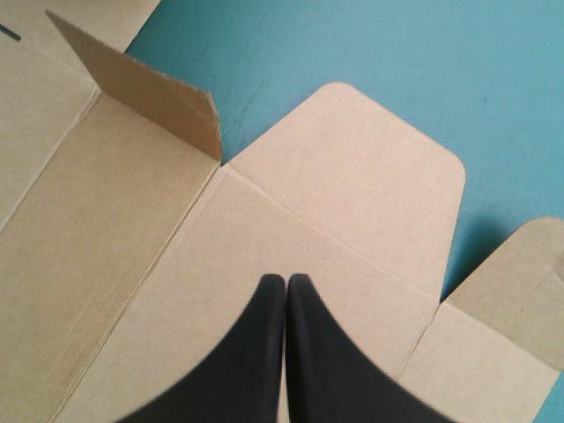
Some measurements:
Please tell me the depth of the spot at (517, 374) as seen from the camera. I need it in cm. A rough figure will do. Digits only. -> 31
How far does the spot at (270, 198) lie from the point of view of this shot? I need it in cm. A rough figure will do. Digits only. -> 31
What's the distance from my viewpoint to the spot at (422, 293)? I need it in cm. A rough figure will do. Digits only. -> 31
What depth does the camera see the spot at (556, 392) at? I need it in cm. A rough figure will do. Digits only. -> 32
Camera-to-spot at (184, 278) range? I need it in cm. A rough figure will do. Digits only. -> 30
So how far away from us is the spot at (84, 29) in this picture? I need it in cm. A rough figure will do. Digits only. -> 30
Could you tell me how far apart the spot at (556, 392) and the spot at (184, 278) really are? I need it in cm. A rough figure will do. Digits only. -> 28
